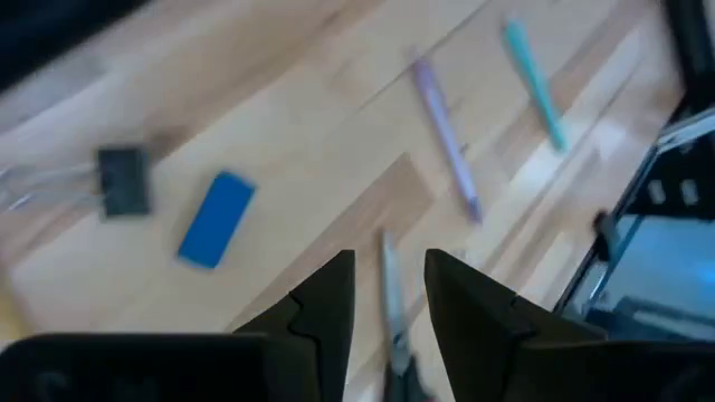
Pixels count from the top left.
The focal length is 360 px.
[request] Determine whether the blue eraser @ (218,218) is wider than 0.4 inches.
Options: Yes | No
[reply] Yes
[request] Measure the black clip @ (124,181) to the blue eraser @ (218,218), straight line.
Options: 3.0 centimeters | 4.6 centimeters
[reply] 4.6 centimeters
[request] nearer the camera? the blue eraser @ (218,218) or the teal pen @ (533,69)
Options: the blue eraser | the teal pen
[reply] the blue eraser
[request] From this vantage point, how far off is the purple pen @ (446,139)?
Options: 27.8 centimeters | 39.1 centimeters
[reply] 27.8 centimeters
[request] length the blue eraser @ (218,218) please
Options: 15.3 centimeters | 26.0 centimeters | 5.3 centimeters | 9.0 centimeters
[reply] 5.3 centimeters
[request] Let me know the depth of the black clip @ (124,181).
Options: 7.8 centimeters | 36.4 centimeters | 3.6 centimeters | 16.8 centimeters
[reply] 16.8 centimeters
